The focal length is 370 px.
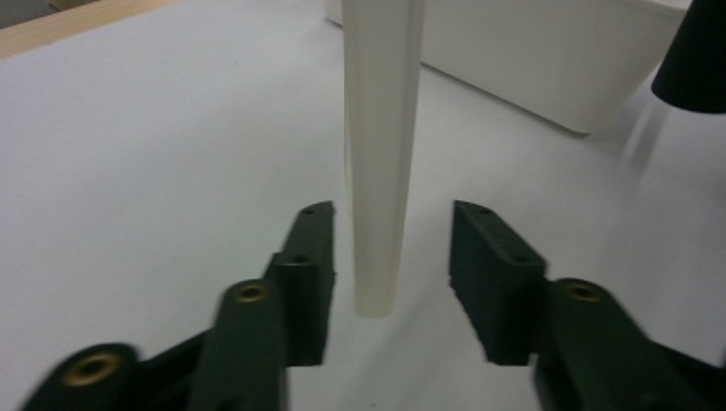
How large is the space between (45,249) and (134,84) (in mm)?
142

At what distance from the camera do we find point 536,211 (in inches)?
8.89

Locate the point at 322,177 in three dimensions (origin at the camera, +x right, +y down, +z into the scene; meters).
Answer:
(-0.024, -0.017, 0.229)

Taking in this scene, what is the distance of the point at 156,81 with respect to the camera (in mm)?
277

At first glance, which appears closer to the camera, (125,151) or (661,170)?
(125,151)

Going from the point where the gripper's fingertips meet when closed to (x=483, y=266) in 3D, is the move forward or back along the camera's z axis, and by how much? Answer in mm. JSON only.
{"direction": "back", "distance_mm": 29}

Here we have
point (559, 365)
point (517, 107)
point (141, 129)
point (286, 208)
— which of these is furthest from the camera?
point (517, 107)

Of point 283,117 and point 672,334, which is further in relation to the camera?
point 283,117

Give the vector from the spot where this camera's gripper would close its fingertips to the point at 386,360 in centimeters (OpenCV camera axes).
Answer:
(0.0, 6.2, 5.1)

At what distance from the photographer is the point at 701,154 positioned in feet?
0.903

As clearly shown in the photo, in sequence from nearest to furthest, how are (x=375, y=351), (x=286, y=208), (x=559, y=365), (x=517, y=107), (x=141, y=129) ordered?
(x=559, y=365) → (x=375, y=351) → (x=286, y=208) → (x=141, y=129) → (x=517, y=107)

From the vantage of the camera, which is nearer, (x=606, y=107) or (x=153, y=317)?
(x=153, y=317)

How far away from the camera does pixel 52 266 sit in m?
0.177

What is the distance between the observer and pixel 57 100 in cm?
25.3

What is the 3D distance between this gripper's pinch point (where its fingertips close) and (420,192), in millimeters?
119

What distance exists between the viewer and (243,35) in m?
0.329

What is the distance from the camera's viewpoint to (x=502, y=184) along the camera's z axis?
23.8 centimetres

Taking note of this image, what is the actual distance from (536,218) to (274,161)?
164mm

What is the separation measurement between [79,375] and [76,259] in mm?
161

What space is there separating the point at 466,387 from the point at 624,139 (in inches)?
9.22

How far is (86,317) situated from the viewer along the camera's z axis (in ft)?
0.536

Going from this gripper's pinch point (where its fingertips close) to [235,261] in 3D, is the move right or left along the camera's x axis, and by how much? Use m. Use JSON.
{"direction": "left", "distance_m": 0.074}

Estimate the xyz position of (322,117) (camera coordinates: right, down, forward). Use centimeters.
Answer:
(-2.8, -6.3, 26.6)

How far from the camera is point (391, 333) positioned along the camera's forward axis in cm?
17.1

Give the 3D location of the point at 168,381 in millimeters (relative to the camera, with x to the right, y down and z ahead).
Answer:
(-33, 30, 63)

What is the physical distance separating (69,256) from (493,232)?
20.0 centimetres

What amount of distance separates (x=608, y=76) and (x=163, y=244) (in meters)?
0.279
